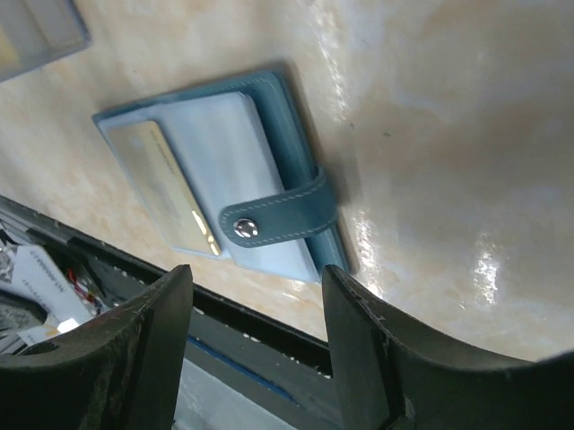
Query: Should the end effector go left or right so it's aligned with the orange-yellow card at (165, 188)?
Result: Left
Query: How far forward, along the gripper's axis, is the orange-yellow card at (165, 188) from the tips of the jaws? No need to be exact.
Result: About 0.08 m
